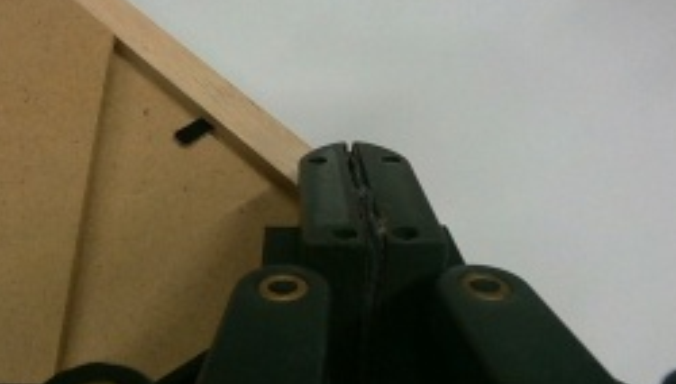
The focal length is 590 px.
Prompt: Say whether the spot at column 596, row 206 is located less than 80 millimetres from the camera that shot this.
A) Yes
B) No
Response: B)

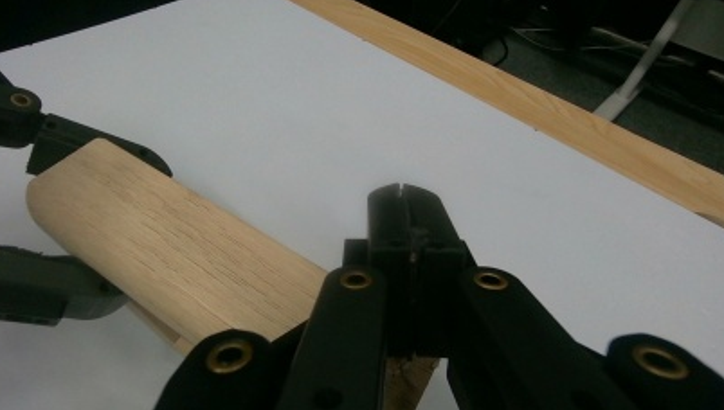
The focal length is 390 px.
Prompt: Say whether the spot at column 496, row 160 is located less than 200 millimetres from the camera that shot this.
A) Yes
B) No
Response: B)

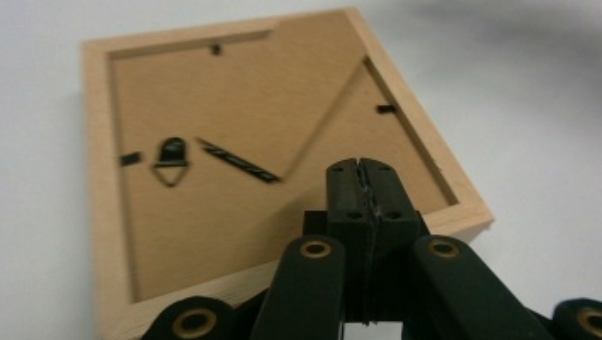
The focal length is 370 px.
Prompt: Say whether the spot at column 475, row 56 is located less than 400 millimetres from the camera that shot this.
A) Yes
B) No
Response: A)

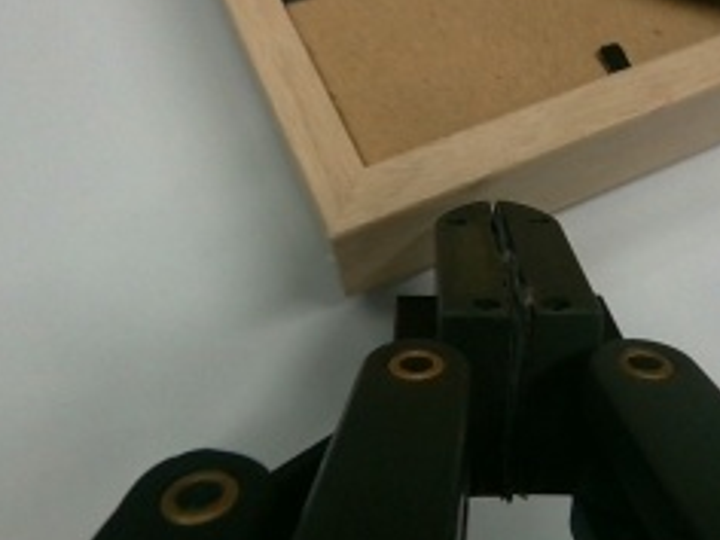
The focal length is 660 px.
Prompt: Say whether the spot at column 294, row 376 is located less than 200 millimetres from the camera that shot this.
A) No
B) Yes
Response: B)

